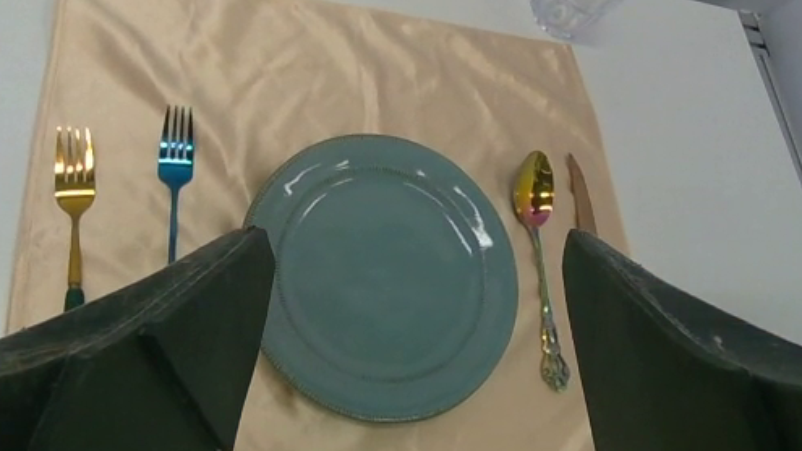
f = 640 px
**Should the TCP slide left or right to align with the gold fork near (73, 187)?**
Left

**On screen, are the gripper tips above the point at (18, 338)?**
Yes

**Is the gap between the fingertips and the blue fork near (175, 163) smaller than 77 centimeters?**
Yes

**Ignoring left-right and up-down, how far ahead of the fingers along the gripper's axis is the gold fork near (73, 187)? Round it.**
Approx. 18 centimeters

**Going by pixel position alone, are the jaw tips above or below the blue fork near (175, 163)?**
Below

